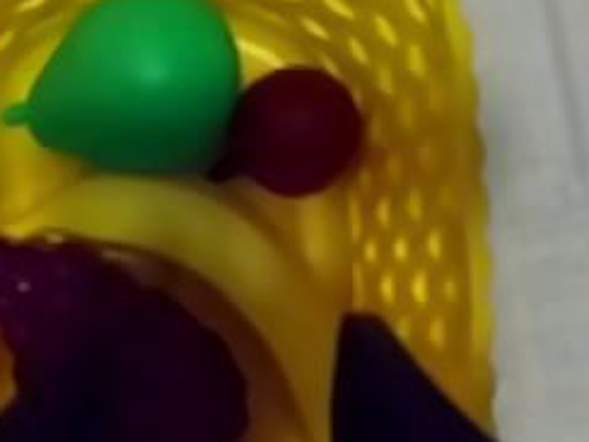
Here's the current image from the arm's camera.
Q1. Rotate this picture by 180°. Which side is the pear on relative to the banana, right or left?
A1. Right.

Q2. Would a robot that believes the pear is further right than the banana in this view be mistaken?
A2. Yes.

